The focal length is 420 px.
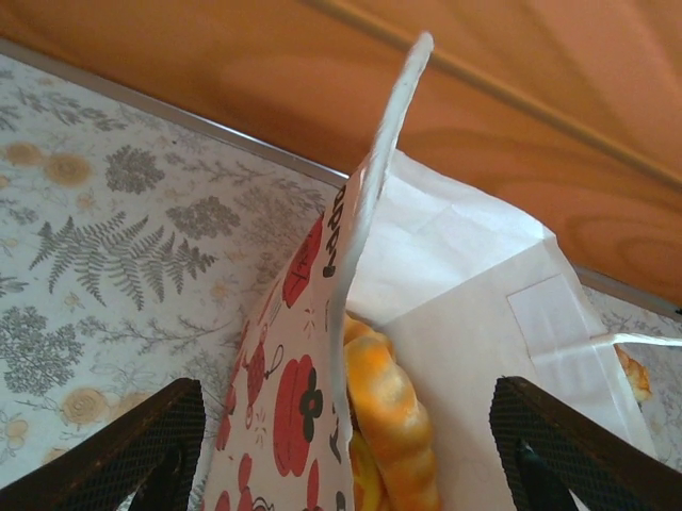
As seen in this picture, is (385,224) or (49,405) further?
(49,405)

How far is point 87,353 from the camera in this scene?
0.34 meters

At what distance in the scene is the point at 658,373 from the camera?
2.044 ft

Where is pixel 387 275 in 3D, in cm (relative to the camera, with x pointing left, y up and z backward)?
(-3.3, -1.5, -30.0)

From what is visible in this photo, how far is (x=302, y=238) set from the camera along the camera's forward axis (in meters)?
0.48

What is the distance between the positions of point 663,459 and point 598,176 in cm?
38.3

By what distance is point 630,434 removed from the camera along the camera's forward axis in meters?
0.20

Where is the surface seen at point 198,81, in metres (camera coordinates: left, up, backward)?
(0.169, 0.205, -0.490)

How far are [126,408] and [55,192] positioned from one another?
216 mm

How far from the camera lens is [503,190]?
0.58 m

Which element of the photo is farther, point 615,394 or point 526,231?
point 526,231

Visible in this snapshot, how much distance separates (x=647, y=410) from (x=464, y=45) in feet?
1.80

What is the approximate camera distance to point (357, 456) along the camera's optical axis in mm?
255

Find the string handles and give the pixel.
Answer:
(384, 138)

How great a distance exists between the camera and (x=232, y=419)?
29.0cm

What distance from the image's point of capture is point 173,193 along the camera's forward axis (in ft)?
1.45

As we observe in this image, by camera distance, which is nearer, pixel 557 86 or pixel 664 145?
pixel 557 86

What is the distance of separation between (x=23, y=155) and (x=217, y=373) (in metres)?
0.28
